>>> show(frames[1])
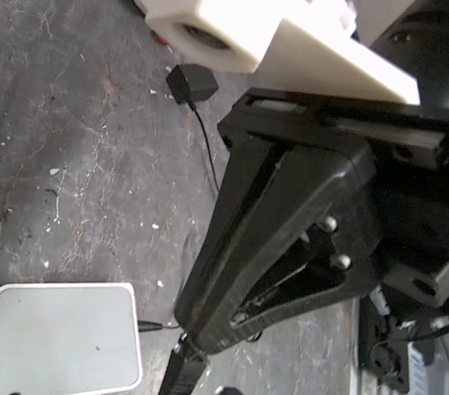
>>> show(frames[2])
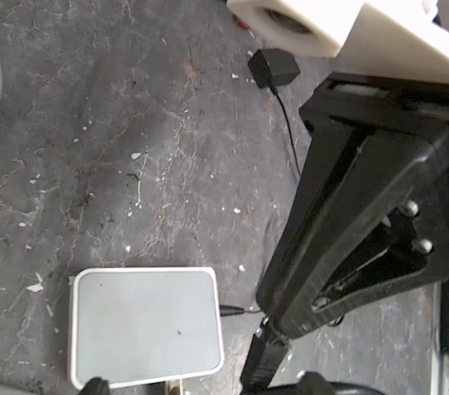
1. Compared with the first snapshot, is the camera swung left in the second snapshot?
yes
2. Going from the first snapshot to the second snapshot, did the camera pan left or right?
left
